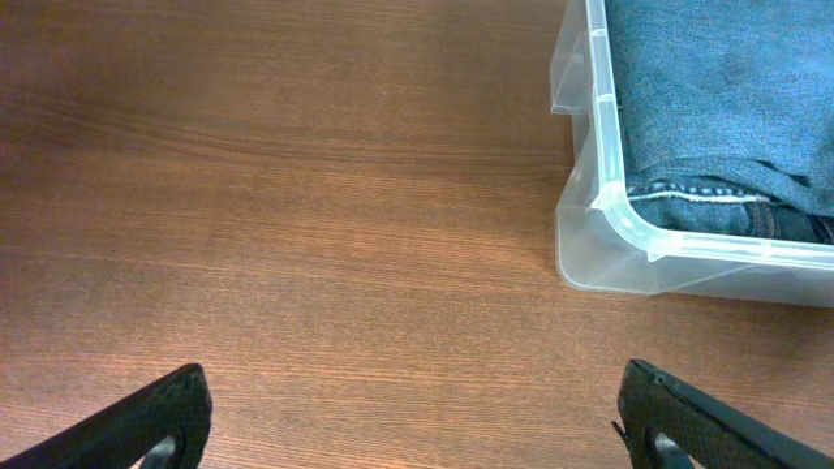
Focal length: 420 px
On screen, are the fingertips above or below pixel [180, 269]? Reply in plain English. In the camera image, the fingertips are below pixel [180, 269].
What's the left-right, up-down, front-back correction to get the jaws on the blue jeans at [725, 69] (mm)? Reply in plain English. 187 millimeters right, 51 millimeters up and 203 millimeters forward.
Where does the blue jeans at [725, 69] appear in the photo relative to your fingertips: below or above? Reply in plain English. In the photo, the blue jeans at [725, 69] is above the fingertips.
